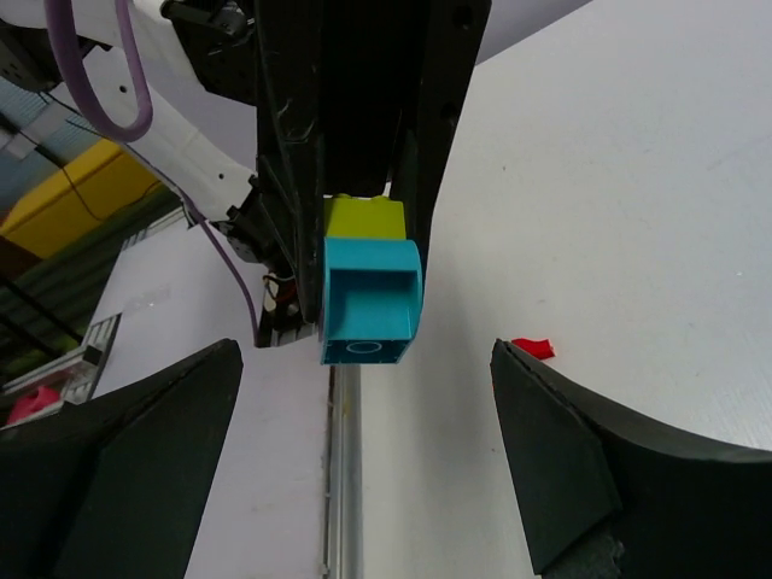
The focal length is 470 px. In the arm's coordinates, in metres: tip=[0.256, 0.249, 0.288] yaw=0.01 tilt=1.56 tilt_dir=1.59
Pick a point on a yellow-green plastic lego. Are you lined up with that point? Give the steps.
Yellow-green plastic lego: pixel (376, 217)
Where the gripper would land, going straight down: (559, 530)
Offset right in the image ≈ 0.004 m
Offset up in the image ≈ 0.058 m
Image right, in the arm's axes = (cos(yaw), sin(yaw)) = (cos(0.01), sin(0.01)) = (1.000, 0.010)
Image up, in the arm's axes = (-sin(yaw), cos(yaw)) = (-0.010, 1.000)
Move = offset right × image right + offset up × image up = 0.004 × (1.000, 0.010) + 0.058 × (-0.010, 1.000) = (0.003, 0.058) m
Goal = tip + move = (0.256, 0.249) + (0.003, 0.058) = (0.259, 0.307) m
Length of the move = √(0.003² + 0.058²) = 0.058 m
Lined up (within 0.02 m)? 0.058 ≥ 0.02, so no
